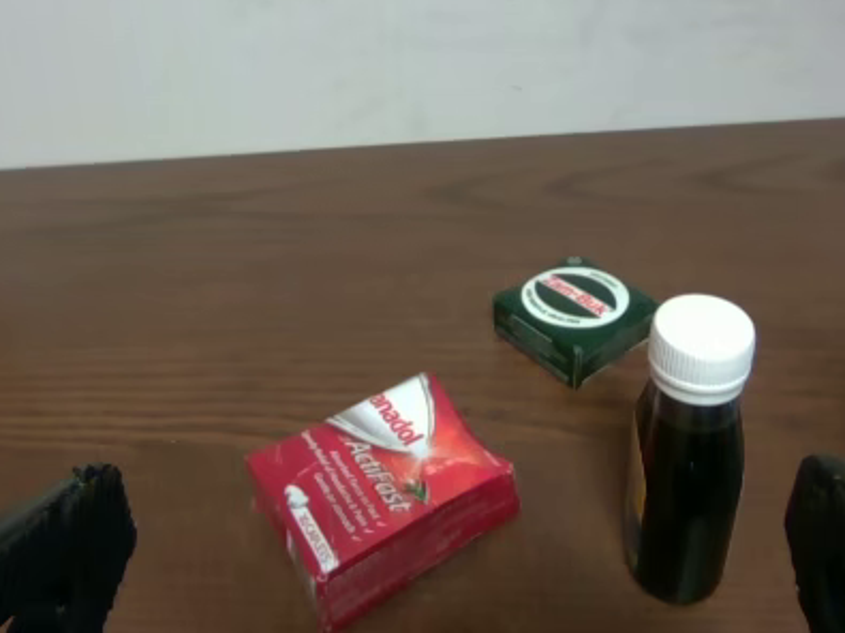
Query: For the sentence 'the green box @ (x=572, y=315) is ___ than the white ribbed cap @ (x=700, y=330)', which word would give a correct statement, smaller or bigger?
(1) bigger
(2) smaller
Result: 1
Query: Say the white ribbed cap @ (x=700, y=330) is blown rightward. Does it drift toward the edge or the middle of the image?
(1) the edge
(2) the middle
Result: 1
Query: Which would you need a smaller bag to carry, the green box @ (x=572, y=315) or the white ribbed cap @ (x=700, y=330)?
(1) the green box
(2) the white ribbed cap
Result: 2
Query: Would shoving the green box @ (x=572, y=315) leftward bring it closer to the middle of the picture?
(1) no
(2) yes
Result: 2
